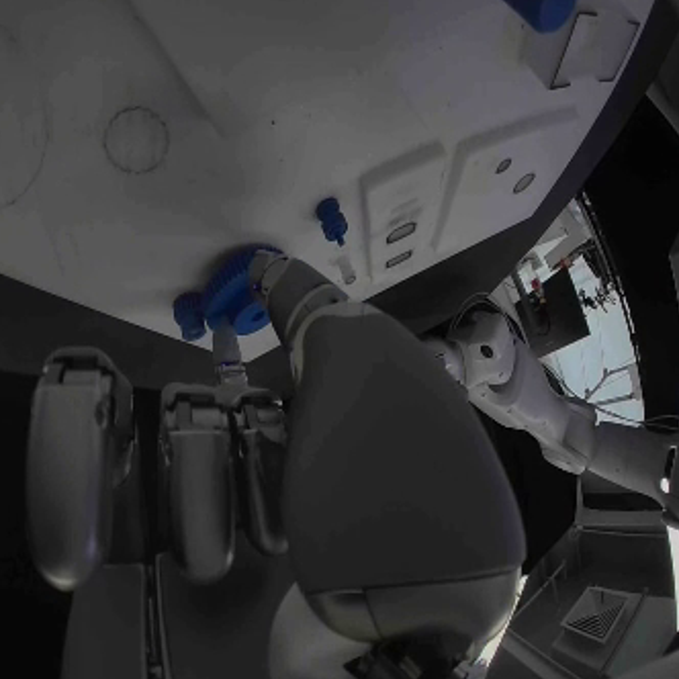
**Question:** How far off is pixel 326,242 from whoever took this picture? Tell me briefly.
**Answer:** The scene depth at pixel 326,242 is 18 centimetres.

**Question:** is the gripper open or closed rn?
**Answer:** Closed on a blue part

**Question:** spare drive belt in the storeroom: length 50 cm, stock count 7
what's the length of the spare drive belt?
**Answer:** 50 cm

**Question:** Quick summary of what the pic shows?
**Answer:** A dark grey robot hand holds a blue toothed part at the edge of a white work surface, with other blue parts on it and a pale robot arm off to the right.

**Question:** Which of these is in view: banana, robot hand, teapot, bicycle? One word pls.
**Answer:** Hand

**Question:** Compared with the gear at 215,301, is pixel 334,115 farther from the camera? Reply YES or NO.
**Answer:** NO

